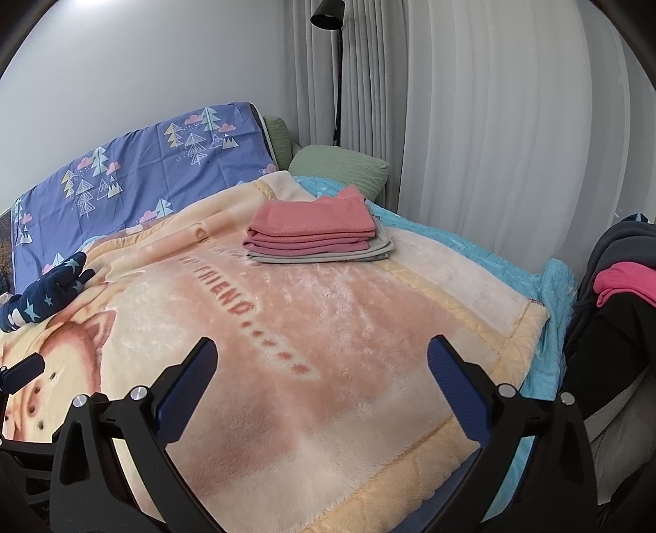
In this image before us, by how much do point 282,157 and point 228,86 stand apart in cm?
57.4

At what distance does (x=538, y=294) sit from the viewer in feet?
1.123

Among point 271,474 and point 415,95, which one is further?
point 415,95

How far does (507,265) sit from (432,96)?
0.637 metres

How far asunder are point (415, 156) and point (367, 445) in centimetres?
93.8

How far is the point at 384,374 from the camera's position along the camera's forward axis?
0.706 feet

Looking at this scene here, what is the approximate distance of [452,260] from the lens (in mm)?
351

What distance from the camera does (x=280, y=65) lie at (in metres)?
1.182

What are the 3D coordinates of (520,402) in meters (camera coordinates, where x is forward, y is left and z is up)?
(0.052, -0.061, -0.043)

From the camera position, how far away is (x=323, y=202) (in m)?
0.441

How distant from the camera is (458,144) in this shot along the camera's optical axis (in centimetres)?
67.5

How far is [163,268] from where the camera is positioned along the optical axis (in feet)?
1.364

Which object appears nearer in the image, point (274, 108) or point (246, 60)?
point (246, 60)

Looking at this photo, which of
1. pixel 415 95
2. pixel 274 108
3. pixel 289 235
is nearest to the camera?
pixel 289 235

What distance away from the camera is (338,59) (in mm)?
870

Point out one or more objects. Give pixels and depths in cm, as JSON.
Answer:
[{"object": "green pillow", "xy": [340, 166], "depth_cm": 88.8}]

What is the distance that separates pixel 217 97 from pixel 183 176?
22.19 inches

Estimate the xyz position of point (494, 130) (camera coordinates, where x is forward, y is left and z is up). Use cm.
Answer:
(53.3, -49.8, 40.2)
